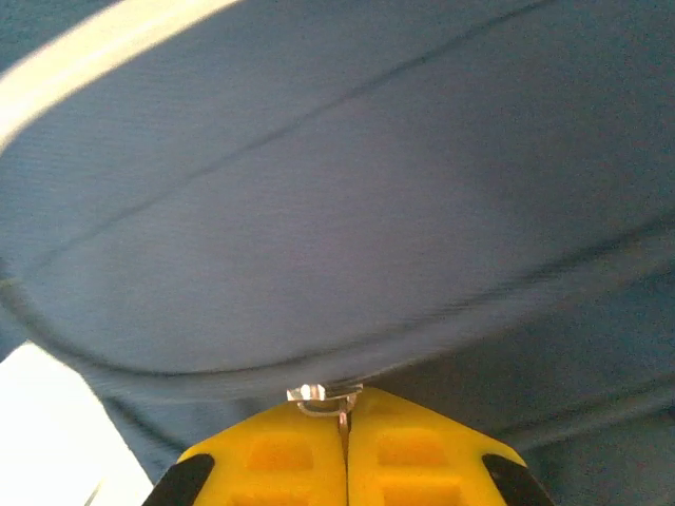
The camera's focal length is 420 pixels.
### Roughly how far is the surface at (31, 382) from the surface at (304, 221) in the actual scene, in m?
0.181

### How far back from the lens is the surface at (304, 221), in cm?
8.8

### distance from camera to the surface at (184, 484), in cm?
5.6

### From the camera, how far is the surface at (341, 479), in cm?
6.0

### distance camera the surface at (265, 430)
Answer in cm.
7.1

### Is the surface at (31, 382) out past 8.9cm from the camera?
yes

